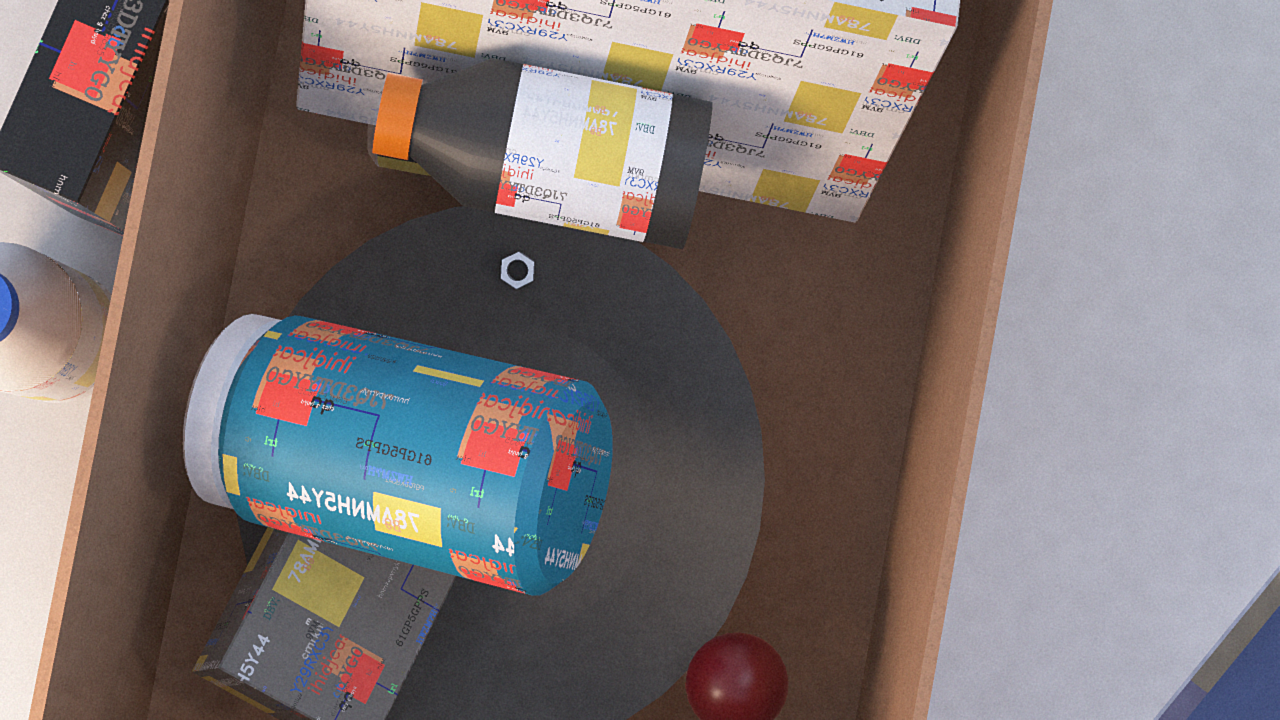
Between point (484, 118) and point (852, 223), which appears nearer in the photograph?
point (484, 118)

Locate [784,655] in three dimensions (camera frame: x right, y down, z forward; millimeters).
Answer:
(60, 123, 1160)

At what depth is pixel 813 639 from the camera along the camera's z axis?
116.0cm

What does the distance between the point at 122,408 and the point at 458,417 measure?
0.392 ft

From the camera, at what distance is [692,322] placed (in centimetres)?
109.5

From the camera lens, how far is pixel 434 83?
101.2 centimetres

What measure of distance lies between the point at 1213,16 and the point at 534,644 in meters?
0.39

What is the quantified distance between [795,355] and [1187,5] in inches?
8.84

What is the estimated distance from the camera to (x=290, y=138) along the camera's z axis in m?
1.17

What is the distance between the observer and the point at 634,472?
110.9 cm

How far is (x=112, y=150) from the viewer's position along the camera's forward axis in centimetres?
102.7

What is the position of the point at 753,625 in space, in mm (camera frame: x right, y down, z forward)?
(47, 111, 1161)

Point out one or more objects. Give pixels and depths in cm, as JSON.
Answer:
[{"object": "bottle", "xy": [553, 147], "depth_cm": 99.5}, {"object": "ball", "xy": [737, 679], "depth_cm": 105.3}]

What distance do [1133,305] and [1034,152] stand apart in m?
0.08

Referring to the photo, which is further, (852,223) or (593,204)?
(852,223)

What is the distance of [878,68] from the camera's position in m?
0.99

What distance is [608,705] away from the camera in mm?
1092

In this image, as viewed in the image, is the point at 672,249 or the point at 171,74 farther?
the point at 672,249
